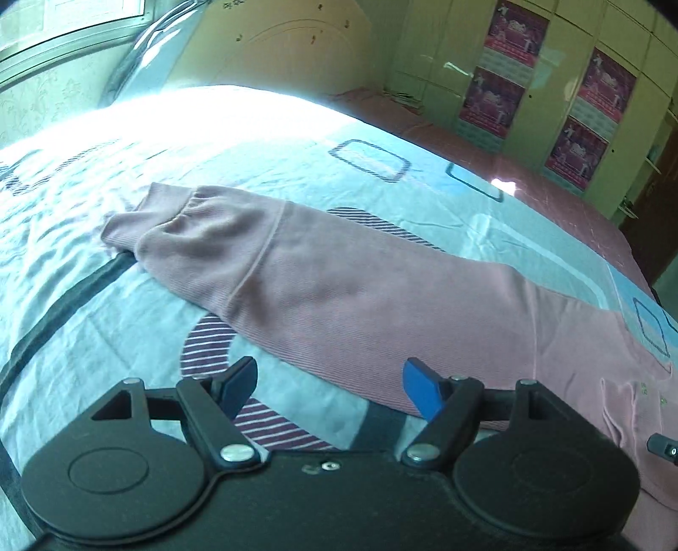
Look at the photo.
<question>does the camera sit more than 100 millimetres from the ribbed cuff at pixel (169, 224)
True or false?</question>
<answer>true</answer>
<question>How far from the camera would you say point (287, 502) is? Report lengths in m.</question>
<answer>Around 0.047 metres.</answer>
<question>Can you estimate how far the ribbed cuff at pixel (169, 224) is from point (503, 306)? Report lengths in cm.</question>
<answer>Roughly 30.5 centimetres in a straight line.</answer>
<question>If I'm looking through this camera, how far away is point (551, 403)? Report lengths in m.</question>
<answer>The depth is 0.074 metres.</answer>
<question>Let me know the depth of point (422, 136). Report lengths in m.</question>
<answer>About 1.464 metres from the camera.</answer>
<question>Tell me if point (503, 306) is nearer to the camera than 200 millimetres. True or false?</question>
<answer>false</answer>
